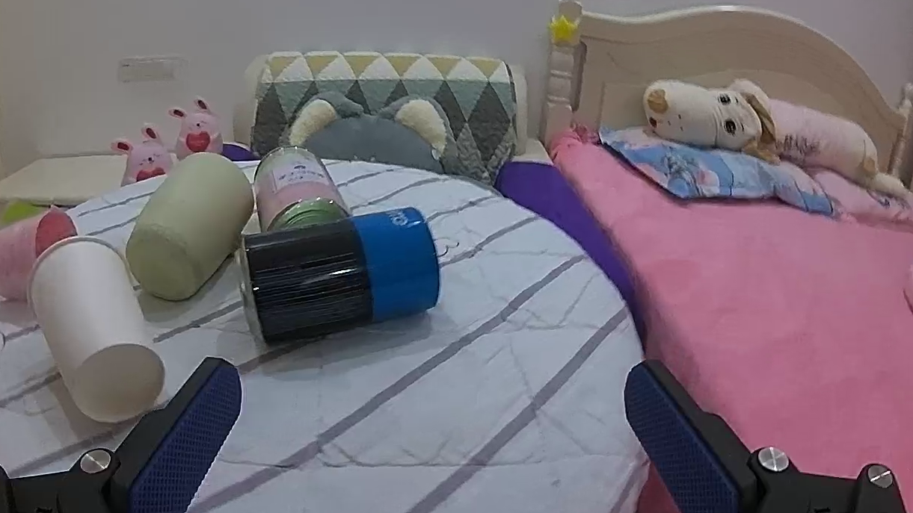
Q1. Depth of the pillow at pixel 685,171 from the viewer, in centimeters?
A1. 90.6 centimeters

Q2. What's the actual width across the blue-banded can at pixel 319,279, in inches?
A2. 2.3 inches

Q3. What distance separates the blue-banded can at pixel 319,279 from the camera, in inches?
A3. 9.4 inches

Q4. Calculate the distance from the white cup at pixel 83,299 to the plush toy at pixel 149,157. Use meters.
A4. 0.650 meters

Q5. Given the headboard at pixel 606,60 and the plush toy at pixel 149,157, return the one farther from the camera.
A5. the headboard

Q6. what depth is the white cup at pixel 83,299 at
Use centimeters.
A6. 17.6 centimeters

